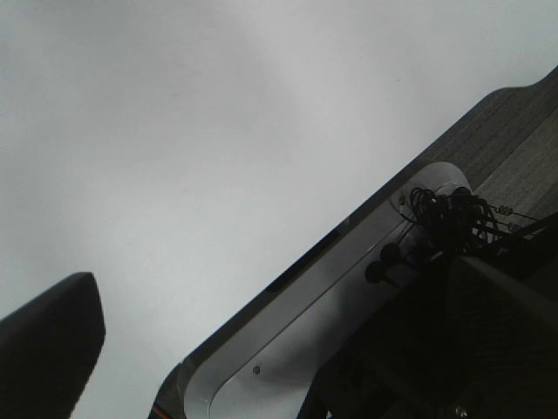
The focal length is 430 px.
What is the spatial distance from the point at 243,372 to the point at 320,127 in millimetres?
345

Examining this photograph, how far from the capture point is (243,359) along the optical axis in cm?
50.9

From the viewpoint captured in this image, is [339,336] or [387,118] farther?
[339,336]

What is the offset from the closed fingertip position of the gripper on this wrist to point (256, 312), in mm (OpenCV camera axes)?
(-24, 113, 388)

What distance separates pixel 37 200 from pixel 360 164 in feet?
0.668

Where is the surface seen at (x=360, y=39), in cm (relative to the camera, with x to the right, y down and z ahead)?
(5.5, -10.0, 28.7)

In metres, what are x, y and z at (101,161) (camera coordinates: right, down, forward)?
(-0.096, -0.016, 0.236)

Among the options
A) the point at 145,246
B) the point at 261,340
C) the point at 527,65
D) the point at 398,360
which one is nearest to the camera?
the point at 145,246

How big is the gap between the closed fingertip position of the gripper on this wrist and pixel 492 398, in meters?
0.057

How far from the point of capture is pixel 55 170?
0.228 meters

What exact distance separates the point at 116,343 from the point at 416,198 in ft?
1.442

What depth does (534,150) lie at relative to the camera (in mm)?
1483

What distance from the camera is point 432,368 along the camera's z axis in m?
0.410

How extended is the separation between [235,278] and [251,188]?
61 mm

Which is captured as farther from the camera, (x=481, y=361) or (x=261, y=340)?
(x=261, y=340)

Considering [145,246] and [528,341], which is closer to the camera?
[528,341]

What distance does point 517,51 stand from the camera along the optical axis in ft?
1.142

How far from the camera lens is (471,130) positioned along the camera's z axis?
1.345m

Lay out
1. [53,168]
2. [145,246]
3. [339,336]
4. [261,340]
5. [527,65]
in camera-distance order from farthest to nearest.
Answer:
[339,336]
[261,340]
[527,65]
[145,246]
[53,168]

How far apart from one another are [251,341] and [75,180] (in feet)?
1.117

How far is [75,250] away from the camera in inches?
9.49

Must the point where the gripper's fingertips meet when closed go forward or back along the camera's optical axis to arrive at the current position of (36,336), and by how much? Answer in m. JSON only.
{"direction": "back", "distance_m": 0.030}

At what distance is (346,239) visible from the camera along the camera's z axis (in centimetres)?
53.9

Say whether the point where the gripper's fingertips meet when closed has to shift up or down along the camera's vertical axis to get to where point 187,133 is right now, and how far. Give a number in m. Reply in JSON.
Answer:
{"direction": "up", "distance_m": 0.065}

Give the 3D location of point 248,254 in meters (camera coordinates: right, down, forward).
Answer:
(-0.020, 0.043, 0.287)

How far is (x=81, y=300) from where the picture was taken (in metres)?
0.109
